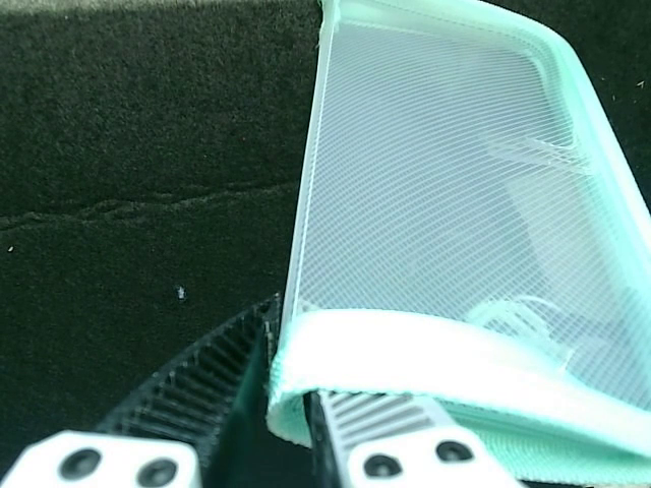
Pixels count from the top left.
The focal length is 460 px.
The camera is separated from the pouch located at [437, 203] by 19.3 cm.
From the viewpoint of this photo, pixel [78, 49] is 21.8 cm away.
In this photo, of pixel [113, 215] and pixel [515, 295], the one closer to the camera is pixel [515, 295].
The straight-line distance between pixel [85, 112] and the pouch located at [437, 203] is 17.3 cm.
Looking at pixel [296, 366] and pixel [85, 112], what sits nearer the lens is pixel [296, 366].
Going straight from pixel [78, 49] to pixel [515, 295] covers 22.2 cm.
